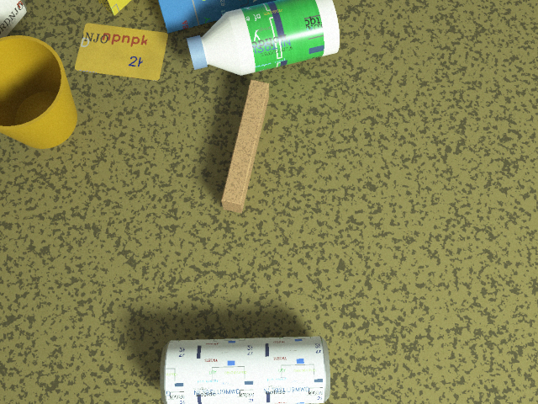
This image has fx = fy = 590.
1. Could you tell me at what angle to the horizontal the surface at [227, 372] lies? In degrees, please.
~1°
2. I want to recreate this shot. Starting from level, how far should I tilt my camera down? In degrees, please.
~74°
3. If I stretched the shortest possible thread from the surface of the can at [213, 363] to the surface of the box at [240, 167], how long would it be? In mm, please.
~115 mm
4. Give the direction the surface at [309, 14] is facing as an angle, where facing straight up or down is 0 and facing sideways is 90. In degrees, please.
~11°
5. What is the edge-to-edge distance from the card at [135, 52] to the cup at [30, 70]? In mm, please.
~27 mm
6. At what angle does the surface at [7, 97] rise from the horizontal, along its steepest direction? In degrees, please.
~80°
